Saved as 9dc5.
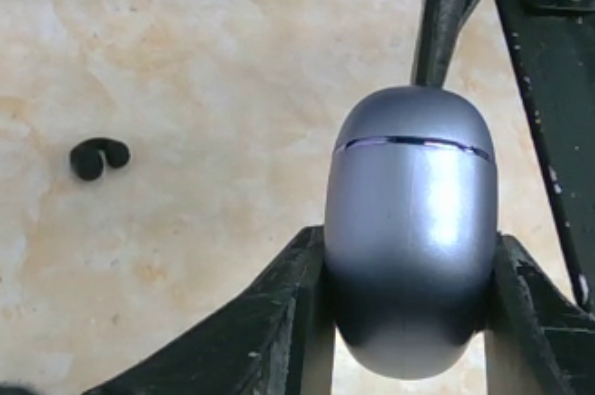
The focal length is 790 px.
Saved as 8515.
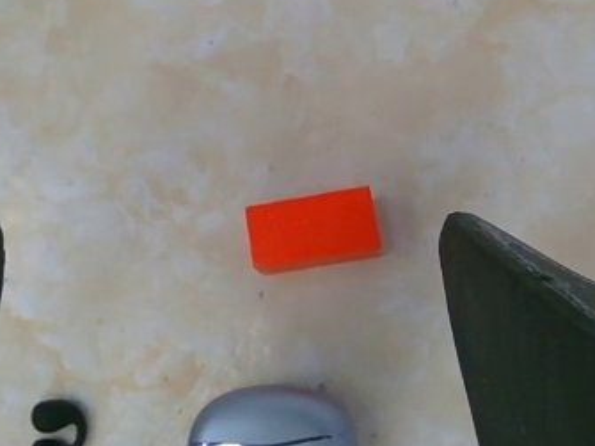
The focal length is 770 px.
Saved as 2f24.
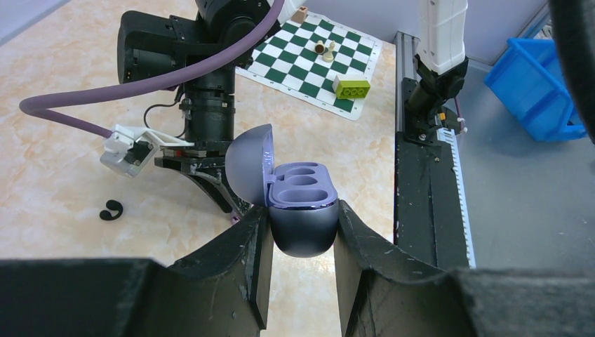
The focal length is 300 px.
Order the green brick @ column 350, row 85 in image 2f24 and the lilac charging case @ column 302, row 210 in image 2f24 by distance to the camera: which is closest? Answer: The lilac charging case is closer.
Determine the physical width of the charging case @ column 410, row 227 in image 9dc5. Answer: 2.6 centimeters wide.
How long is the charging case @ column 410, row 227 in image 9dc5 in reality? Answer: Probably 4.5 centimeters.
